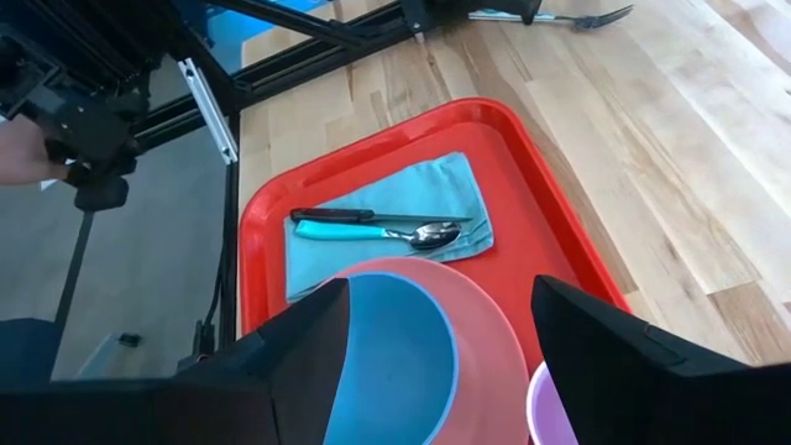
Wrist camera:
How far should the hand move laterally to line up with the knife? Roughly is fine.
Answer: left: 0.10 meters
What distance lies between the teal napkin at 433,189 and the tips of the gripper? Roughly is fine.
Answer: 0.34 meters
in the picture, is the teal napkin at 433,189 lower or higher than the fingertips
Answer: higher
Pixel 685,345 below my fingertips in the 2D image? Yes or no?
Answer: yes
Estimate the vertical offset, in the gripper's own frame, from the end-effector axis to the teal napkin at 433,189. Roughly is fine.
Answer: down: 0.07 meters
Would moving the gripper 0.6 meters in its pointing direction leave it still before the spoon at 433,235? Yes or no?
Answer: no
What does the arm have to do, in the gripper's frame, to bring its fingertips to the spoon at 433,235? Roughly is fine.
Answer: right: 0.02 meters, then down: 0.10 meters, then forward: 0.29 meters
